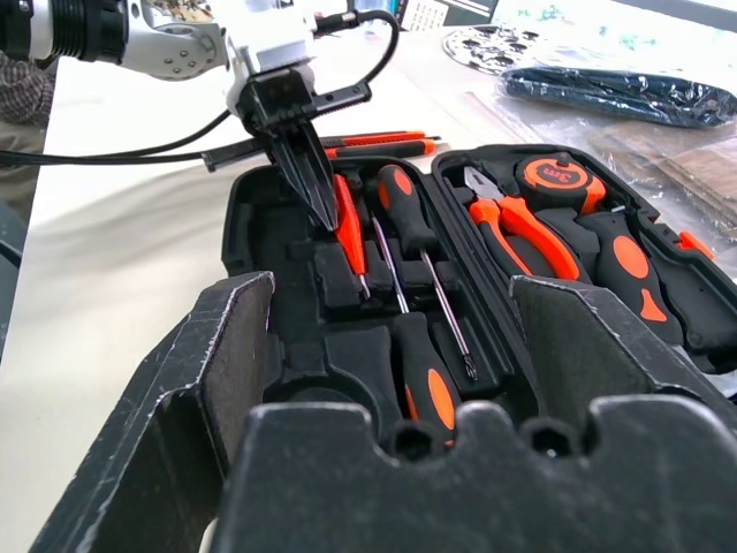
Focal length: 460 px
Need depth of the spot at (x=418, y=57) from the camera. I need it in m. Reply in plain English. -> Seen from the camera, the spot at (x=418, y=57) lies at a depth of 0.629 metres.
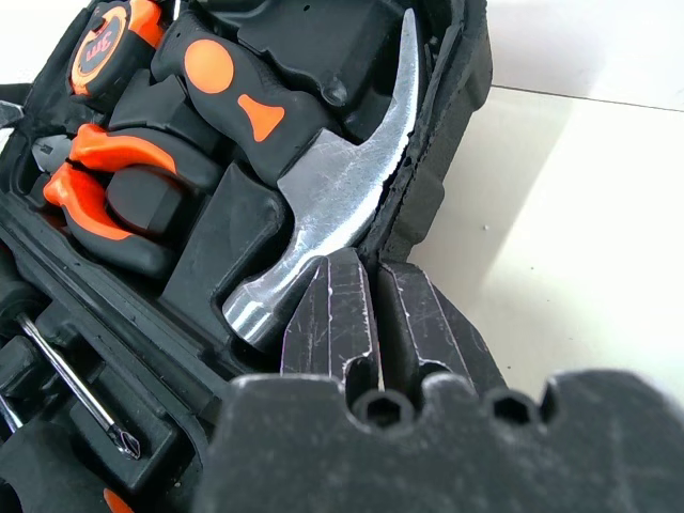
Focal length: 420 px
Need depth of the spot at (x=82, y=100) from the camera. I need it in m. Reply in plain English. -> Seen from the camera, the spot at (x=82, y=100) lies at a depth of 0.171 metres.
